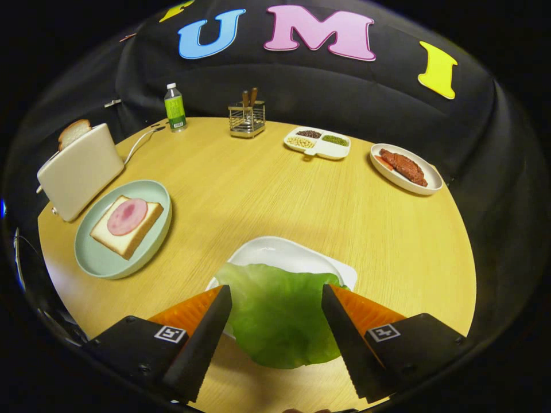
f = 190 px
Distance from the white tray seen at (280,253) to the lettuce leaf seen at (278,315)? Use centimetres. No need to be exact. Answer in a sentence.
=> distance from the lettuce leaf seen at (278,315) to the white tray seen at (280,253) is roughly 9 centimetres
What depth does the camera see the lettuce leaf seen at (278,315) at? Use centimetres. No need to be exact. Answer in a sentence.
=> The z-distance from the camera to the lettuce leaf seen at (278,315) is 14 centimetres.
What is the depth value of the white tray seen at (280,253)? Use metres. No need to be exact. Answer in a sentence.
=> The camera is separated from the white tray seen at (280,253) by 0.22 metres.
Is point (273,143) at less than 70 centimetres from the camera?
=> yes
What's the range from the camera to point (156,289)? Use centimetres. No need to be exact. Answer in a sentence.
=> From where the picture was taken, point (156,289) is about 17 centimetres away.
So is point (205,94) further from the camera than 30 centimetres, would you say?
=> yes
